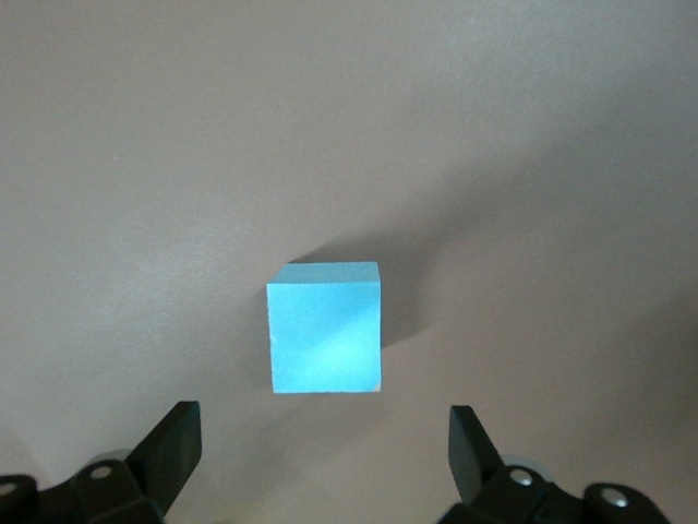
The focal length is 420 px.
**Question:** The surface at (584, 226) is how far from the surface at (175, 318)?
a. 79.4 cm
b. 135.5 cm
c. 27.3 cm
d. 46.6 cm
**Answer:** c. 27.3 cm

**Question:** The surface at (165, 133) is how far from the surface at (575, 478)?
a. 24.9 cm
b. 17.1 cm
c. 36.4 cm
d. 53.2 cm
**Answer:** c. 36.4 cm

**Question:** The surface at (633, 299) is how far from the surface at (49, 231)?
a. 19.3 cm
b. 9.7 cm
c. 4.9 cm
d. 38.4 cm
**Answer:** d. 38.4 cm

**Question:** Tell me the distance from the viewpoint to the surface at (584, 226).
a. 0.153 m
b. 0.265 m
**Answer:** b. 0.265 m

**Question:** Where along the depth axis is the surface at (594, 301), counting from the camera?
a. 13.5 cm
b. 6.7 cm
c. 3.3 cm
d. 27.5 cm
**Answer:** d. 27.5 cm

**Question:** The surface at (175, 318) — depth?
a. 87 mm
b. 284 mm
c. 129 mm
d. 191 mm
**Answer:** b. 284 mm

